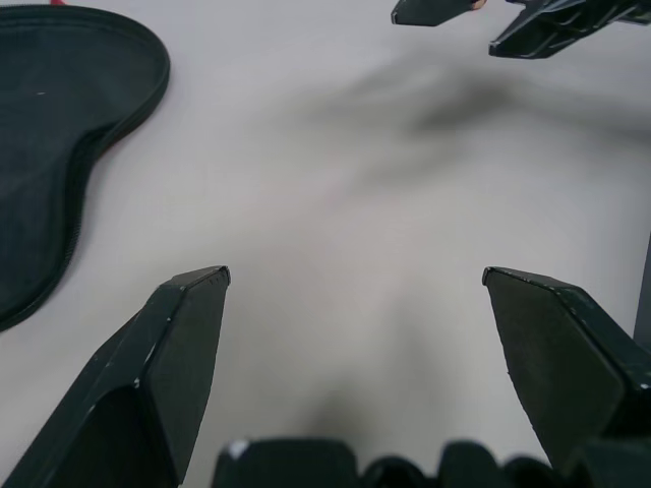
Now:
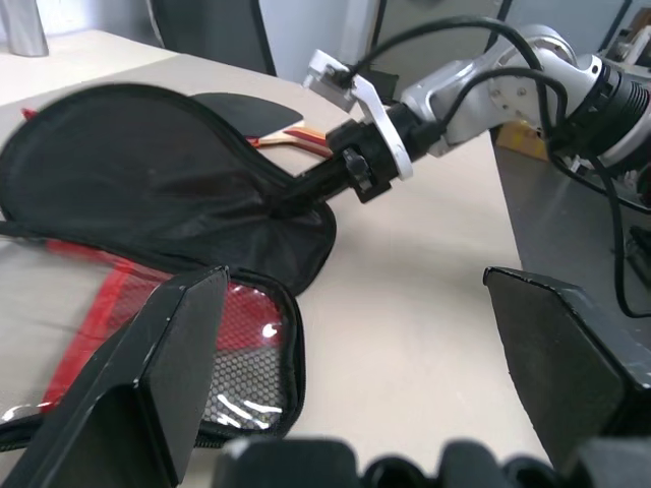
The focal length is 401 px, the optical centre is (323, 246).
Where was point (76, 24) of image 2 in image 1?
out of view
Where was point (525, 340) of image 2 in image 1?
on the gripper
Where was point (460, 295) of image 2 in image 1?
[549, 131]
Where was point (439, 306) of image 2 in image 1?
[516, 135]
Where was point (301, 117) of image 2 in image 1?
out of view
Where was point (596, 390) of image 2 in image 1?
on the gripper
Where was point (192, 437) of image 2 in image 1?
on the gripper
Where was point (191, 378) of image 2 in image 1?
on the gripper
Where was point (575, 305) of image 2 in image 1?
on the gripper
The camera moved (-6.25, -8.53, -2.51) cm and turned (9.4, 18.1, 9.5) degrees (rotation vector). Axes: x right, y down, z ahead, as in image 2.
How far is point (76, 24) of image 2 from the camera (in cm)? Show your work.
Same point in image 1: out of view, so can't triangulate
Estimated depth ≈ 78.5 cm
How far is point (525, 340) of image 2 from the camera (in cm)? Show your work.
Same point in image 1: it moves with the camera, so can't triangulate
Estimated depth ≈ 8.4 cm
